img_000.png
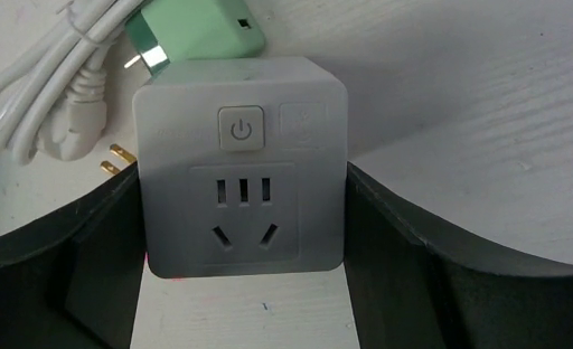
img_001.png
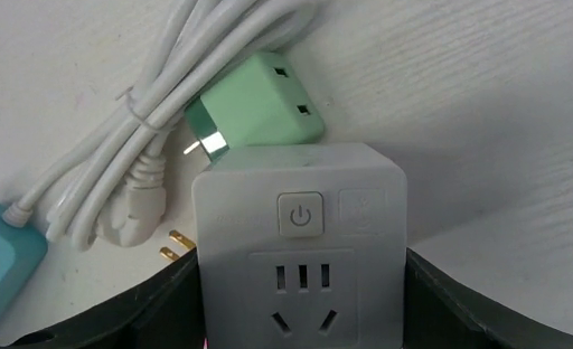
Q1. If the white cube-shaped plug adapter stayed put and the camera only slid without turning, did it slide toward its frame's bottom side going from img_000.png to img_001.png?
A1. no

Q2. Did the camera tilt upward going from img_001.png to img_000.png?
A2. no

